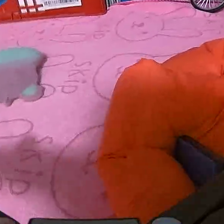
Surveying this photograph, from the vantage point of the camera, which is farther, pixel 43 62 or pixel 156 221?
pixel 43 62

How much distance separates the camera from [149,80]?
147mm

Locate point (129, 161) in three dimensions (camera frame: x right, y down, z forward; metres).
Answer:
(0.008, 0.023, 0.131)

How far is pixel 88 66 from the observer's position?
25.9 centimetres

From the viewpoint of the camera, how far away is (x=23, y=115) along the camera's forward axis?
0.215 m

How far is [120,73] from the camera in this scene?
24.5cm

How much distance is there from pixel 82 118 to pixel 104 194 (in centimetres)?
6.9

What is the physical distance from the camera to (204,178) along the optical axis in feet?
0.360

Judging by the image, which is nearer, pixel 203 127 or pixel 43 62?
pixel 203 127

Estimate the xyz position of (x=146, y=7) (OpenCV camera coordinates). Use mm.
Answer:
(47, -134, 345)

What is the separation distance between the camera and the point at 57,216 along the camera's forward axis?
5.69 inches

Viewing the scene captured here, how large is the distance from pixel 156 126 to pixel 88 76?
12.0 centimetres

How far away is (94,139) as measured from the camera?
18.7cm

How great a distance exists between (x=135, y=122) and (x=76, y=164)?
0.175 ft

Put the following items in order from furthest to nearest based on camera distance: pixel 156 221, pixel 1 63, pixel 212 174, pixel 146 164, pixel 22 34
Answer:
pixel 22 34, pixel 1 63, pixel 146 164, pixel 212 174, pixel 156 221

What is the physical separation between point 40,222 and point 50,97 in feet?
0.570

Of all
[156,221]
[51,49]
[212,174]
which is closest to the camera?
[156,221]

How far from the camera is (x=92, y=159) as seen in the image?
0.571ft

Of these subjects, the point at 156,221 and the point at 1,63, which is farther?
the point at 1,63

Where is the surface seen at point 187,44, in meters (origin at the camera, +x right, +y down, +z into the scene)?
(0.076, -0.065, 0.269)

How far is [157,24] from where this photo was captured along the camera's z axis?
0.314m

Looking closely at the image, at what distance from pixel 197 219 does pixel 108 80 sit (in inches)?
7.18

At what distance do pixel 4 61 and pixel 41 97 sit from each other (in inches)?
2.25
